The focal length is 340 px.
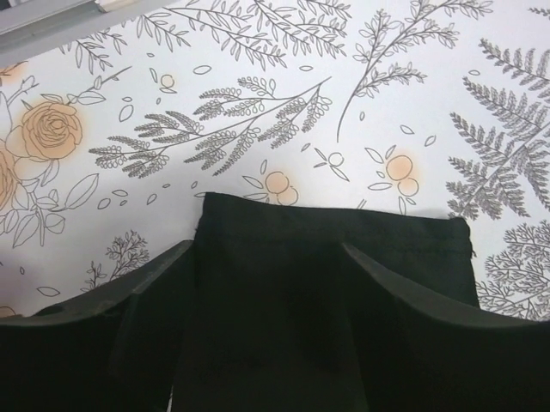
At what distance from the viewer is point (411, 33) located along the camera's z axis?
0.512ft

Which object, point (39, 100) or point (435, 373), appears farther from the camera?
point (39, 100)

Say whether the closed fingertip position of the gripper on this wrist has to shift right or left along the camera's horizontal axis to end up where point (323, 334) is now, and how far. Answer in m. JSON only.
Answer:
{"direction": "right", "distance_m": 0.026}

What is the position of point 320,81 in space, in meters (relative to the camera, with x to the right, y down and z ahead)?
(0.024, -0.059, 0.155)

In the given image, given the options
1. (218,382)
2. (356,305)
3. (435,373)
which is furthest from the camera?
(218,382)

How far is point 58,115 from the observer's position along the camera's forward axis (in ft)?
0.492

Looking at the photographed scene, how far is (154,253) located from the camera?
0.153m

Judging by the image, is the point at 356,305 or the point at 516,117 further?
the point at 516,117

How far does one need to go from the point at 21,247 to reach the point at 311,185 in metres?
0.135

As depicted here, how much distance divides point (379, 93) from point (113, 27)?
12.5 centimetres

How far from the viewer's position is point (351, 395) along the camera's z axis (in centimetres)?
15.0

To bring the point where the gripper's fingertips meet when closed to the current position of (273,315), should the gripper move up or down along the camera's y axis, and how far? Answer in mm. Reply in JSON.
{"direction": "down", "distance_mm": 29}

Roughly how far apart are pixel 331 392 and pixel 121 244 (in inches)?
4.55

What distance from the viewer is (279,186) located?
0.155 m

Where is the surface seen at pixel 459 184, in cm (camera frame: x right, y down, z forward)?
(9.0, -1.1, 15.8)

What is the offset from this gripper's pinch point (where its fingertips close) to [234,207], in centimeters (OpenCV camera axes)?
(-1.4, -1.9, 0.2)

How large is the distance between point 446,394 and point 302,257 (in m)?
0.090

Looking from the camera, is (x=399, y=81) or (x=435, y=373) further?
(x=399, y=81)

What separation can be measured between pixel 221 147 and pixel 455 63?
0.117 m

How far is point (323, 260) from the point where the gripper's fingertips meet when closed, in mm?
26

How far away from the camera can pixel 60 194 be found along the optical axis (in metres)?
0.151

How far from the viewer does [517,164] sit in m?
0.159

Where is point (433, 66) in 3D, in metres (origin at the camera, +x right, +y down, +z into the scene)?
(0.078, -0.067, 0.157)

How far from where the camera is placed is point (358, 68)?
155 mm

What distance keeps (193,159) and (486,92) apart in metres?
0.141

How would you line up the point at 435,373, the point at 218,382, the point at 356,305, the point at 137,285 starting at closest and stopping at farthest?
the point at 435,373 < the point at 137,285 < the point at 356,305 < the point at 218,382

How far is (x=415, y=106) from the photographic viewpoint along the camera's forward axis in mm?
157
